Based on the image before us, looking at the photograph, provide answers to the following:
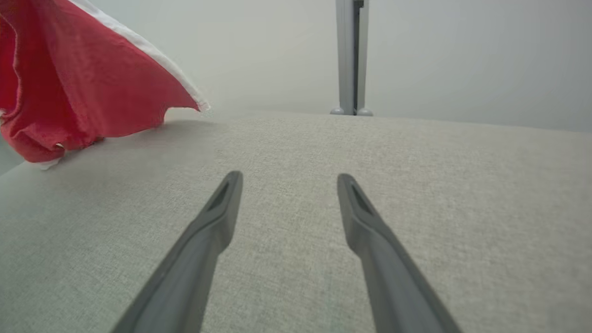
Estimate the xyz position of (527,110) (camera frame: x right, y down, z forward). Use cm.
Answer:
(47.1, -11.5, 47.7)

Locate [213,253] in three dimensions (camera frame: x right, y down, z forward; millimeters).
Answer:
(-26, 27, 75)

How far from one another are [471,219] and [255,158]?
0.205 meters

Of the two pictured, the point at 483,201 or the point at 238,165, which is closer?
the point at 483,201

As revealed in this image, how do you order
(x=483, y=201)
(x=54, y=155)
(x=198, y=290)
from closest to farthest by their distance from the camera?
(x=198, y=290) < (x=483, y=201) < (x=54, y=155)

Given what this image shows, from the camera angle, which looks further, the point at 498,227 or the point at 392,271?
the point at 498,227

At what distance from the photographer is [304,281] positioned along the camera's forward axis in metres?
0.150

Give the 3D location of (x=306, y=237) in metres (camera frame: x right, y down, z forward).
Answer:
(0.008, 0.052, 0.176)

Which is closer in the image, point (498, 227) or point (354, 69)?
point (498, 227)

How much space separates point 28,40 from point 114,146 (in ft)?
0.538

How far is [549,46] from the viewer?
0.407m

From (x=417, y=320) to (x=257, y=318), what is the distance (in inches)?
4.31

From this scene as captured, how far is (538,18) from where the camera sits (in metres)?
0.391

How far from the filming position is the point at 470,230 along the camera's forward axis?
0.164m

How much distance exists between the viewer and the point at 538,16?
1.279 feet

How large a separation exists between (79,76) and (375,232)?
1.208 feet

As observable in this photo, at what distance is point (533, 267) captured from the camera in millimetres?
139

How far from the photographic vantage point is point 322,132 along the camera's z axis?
0.307 m

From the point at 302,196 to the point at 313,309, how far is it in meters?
0.093

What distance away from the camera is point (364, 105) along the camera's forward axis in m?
0.607

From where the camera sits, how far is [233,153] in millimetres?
287

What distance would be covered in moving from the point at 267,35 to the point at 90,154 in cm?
45.5

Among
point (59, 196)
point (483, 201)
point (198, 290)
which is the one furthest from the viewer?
point (59, 196)
